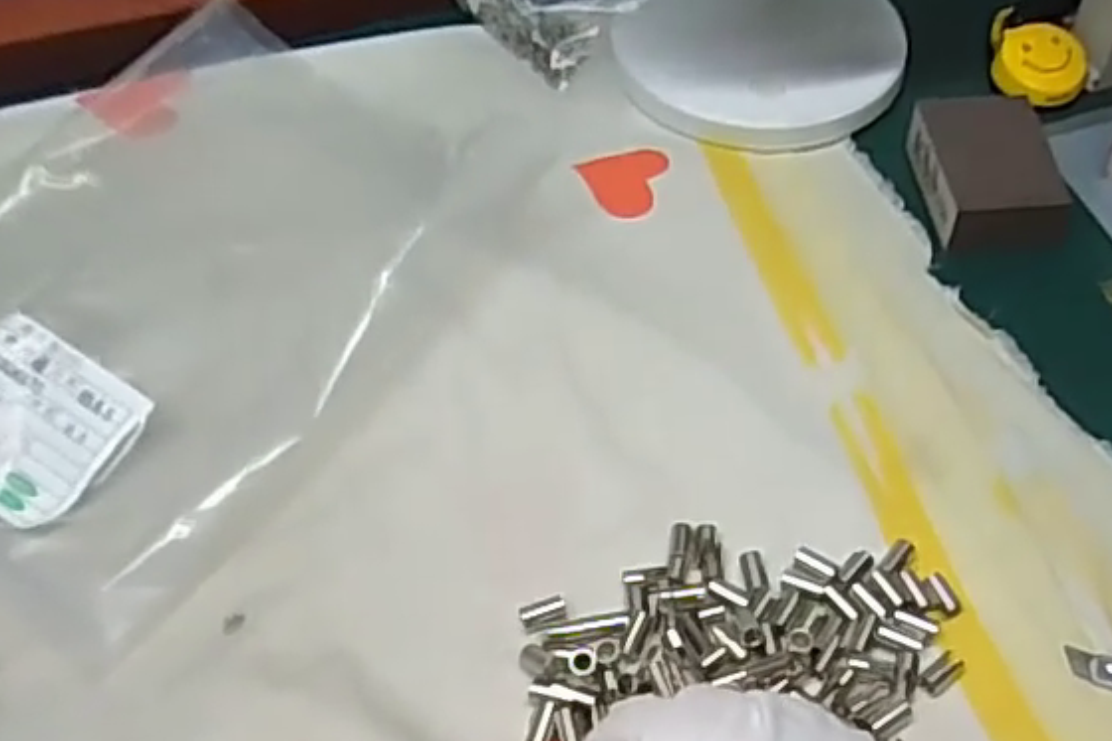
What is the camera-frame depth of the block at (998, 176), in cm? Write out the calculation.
Opposite edges: (911, 175), (1061, 175)
Physical span across the line of sight ≈ 6.3 cm
Apparent span = 1061 - 911 = 150 px
Focal length ≈ 1130 px
Depth = focal length * physical span / apparent span = 1130 * 6.3 / 150 = 47.5 cm
